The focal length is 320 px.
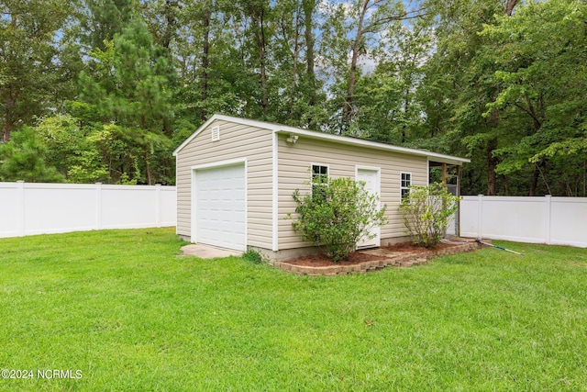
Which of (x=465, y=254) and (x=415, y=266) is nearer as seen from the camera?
(x=415, y=266)

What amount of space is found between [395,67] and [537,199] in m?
11.5

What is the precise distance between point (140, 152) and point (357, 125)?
1047cm

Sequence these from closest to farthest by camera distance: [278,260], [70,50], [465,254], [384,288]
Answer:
[384,288] < [278,260] < [465,254] < [70,50]

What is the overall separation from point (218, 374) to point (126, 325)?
4.78 feet

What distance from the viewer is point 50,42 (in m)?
16.7

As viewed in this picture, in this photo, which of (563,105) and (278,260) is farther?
(563,105)

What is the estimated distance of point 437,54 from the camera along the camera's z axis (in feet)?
48.3

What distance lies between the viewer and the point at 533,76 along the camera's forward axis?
32.3 feet

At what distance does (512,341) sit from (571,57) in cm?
984

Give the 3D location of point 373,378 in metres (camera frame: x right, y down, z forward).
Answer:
(0.62, 1.41, 2.44)

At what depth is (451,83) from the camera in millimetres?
15414

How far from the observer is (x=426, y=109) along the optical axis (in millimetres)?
17047

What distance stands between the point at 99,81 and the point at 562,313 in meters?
17.8

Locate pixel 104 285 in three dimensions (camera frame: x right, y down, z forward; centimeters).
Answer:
(-283, 133, 473)

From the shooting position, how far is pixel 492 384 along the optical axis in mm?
2389

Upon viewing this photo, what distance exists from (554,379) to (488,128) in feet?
43.3

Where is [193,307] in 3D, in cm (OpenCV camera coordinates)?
(-124, 137, 390)

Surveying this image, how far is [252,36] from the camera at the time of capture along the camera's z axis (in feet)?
56.9

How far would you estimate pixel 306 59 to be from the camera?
18.1m

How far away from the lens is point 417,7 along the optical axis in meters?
16.9

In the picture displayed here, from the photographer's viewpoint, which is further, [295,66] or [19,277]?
[295,66]

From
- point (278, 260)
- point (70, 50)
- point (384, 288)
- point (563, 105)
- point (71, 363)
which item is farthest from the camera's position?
point (70, 50)
